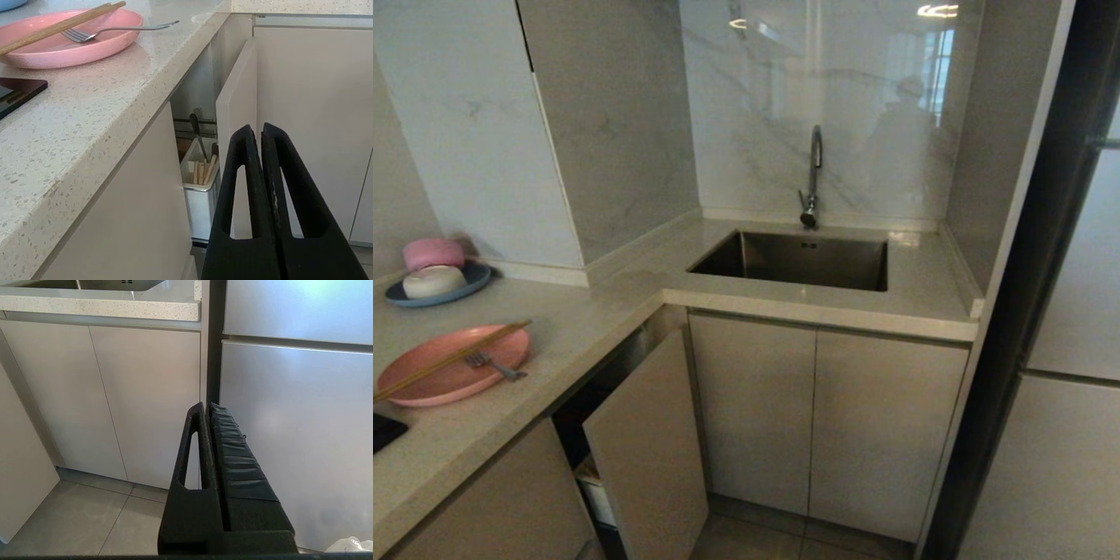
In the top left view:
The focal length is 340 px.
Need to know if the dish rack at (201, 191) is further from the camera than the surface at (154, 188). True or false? true
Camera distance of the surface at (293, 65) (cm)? I'd estimate 78.3 cm.
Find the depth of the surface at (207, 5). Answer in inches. Estimated at 26.1 in.
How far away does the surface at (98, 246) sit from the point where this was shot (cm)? The depth is 35.1 cm.
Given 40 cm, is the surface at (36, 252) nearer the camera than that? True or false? true
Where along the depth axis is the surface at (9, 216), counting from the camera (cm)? Roughly 21.4 cm from the viewpoint.
